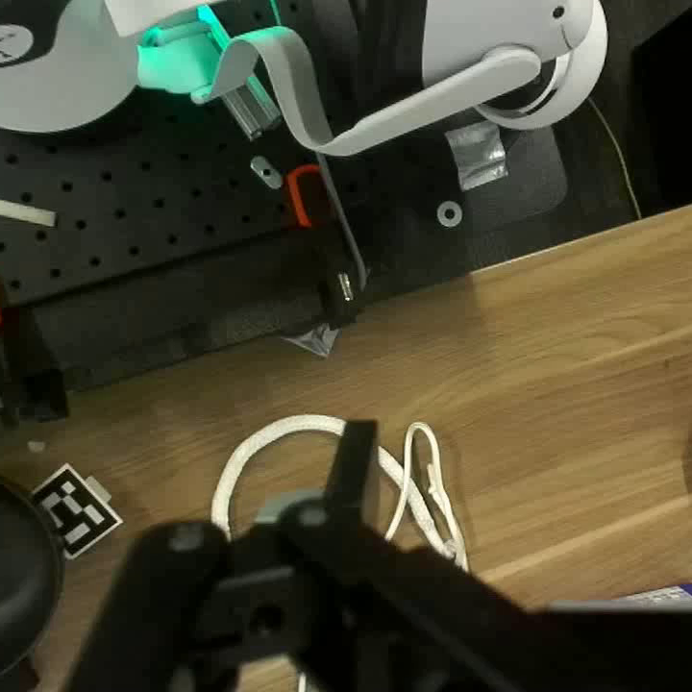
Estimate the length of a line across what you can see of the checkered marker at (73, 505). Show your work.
Real span ≈ 6.8 cm
Opposite edges: (53, 474), (97, 540)
Span in the image = sqrt((97 - 53)^2 + (540 - 474)^2) = 79 px
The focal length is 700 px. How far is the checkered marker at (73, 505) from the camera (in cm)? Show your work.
Depth = focal length * real span / span in the image = 700 * 6.8 / 79 = 60.3 cm
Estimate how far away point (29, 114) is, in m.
0.413
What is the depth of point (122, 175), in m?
0.465
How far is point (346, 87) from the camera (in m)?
0.493
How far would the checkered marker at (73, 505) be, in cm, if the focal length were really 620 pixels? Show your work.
Depth = focal length * real span / span in the image = 620 * 6.8 / 79 = 53.4 cm
